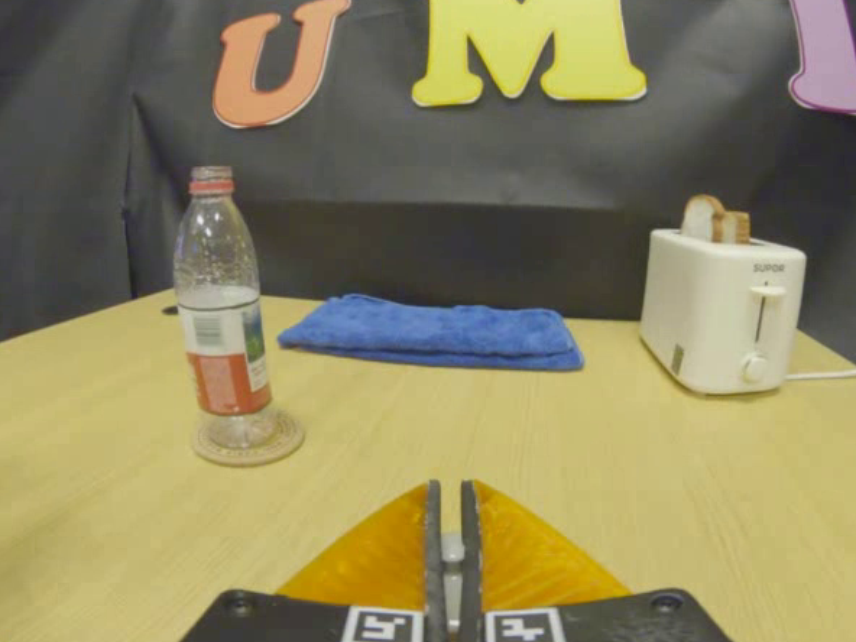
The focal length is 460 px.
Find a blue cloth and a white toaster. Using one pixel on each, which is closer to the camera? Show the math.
Blue cloth: at (460, 337), depth ≈ 53.2 cm
White toaster: at (723, 287), depth ≈ 38.2 cm
Depths: 38.2 < 53.2
Answer: white toaster
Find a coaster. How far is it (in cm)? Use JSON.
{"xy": [287, 434], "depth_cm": 32.5}
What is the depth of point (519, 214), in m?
0.657
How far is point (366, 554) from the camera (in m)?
0.096
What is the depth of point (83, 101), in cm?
62.9
